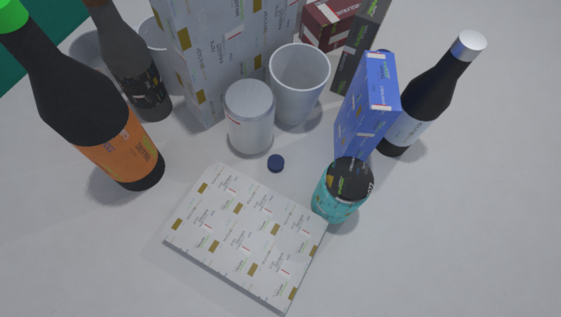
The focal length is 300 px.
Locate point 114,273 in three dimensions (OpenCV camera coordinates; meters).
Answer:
(-0.228, 0.158, 0.416)

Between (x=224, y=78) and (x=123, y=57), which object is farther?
(x=224, y=78)

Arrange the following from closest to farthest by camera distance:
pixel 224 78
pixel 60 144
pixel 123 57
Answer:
pixel 123 57, pixel 224 78, pixel 60 144

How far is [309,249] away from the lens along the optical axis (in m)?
0.416

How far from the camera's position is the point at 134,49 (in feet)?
1.289

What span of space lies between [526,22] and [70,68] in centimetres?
88.9

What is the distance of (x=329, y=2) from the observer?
565 millimetres

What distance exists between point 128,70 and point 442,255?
521 millimetres

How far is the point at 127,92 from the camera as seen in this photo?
0.448m

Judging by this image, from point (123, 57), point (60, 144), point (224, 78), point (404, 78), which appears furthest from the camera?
point (404, 78)

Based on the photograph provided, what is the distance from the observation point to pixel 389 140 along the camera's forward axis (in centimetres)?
48.2

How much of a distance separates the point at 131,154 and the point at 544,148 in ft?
2.248

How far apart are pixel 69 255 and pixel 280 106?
37.2 centimetres

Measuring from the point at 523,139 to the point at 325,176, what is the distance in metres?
0.426

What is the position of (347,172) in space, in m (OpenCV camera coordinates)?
(0.083, 0.018, 0.376)

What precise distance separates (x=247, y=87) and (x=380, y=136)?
0.194 meters

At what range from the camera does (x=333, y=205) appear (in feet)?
1.267

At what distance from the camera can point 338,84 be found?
1.797ft

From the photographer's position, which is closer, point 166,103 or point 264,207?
point 264,207

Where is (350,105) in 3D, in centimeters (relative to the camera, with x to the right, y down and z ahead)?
(9.9, -7.6, 43.2)

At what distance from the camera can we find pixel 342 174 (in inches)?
14.75

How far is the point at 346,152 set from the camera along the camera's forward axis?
44.2 cm

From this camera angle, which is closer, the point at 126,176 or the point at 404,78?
the point at 126,176
